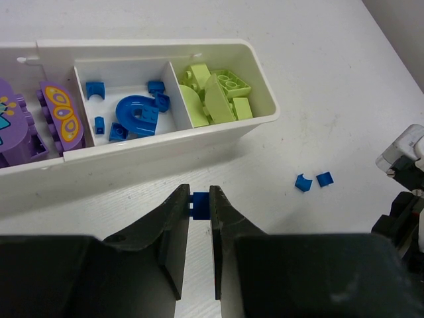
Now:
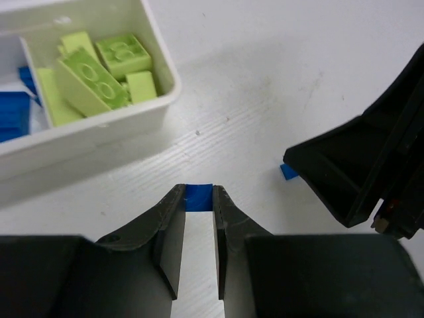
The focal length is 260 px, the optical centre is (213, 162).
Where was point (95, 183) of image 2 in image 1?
[197, 174]
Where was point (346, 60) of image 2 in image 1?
[350, 109]
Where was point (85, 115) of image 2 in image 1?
[213, 122]
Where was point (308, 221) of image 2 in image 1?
[336, 218]
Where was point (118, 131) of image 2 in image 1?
[226, 136]
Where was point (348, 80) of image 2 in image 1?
[353, 123]
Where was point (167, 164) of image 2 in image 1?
[245, 166]
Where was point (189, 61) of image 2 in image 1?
hidden
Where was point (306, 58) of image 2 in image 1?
[327, 104]
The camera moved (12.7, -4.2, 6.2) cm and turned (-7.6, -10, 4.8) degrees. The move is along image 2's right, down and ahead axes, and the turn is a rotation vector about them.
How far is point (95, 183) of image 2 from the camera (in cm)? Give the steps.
In image 1: (197, 174)
Lens distortion: small
Corrected for the turn = (197, 174) rotated by (7.6, 10, -4.8) degrees = (242, 139)
Disparity in x = 242 − 95 = 147 px
Pixels from centre = 242 − 213 = 29 px
Depth = (focal length × move right − pixels from centre × move ahead) ÷ disparity = (260 × 12.7 − 29 × 6.2) ÷ 147 = (3302 − 179.8) ÷ 147 = 3122.2 ÷ 147 = 21.2 cm
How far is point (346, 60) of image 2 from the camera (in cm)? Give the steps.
In image 1: (350, 109)
Lens distortion: small
Corrected for the turn = (350, 109) rotated by (7.6, 10, -4.8) degrees = (415, 47)
Disparity in x = 415 − 346 = 69 px
Pixels from centre = 415 − 213 = 202 px
Depth = (focal length × move right − pixels from centre × move ahead) ÷ disparity = (260 × 12.7 − 202 × 6.2) ÷ 69 = (3302 − 1252.4) ÷ 69 = 2049.6 ÷ 69 = 29.7 cm
